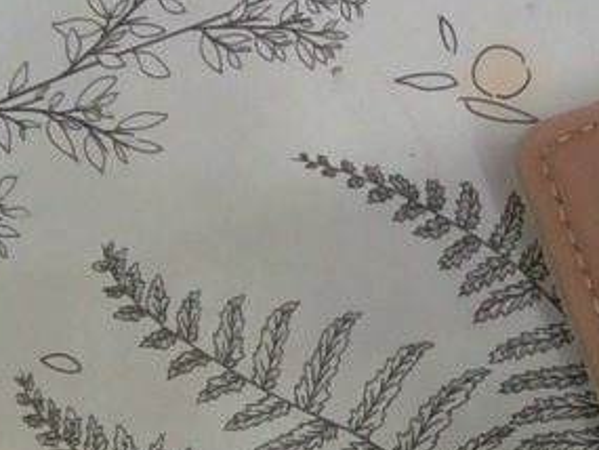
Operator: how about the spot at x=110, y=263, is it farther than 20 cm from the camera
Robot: No.
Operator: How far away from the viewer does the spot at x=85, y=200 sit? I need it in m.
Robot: Roughly 0.114 m.
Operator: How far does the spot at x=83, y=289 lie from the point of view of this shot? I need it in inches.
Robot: Roughly 4.4 in.
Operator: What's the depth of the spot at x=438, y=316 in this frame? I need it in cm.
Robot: Roughly 10.3 cm.
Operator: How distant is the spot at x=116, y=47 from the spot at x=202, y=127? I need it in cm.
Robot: Roughly 1.6 cm.
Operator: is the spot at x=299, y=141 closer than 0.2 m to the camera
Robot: Yes.
